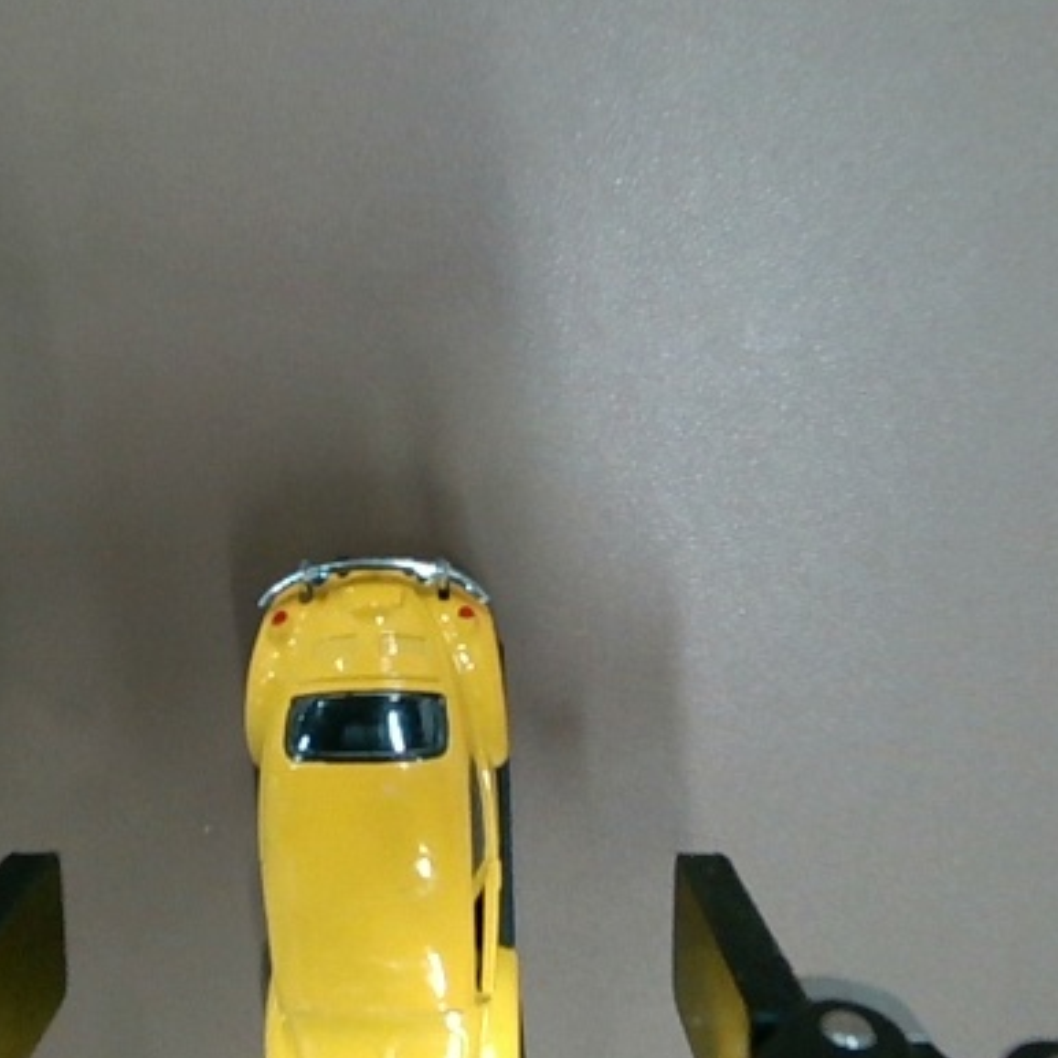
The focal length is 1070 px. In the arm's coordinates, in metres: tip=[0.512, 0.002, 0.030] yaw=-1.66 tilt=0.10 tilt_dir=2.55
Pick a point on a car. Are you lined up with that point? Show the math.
Car: at (379, 859)
Where the gripper would land: (371, 866)
Gap right in the image ≈ 0.001 m
Gap up in the image ≈ 0.001 m
Image right, in the arm's axes = (cos(yaw), sin(yaw)) = (cos(-1.66), sin(-1.66)) = (-0.089, -0.996)
Image up, in the arm's axes = (-sin(yaw), cos(yaw)) = (0.996, -0.089)
Move = gap right · image right + gap up · image up = 0.001 · (-0.089, -0.996) + 0.001 · (0.996, -0.089) = (0.001, -0.001) m
Goal = tip + move = (0.512, 0.002) + (0.001, -0.001) = (0.513, 0.001) m
Distance to move = √(0.001² + (-0.001)²) = 0.001 m
Lined up (within 0.02 m)? 0.001 < 0.02, so yes
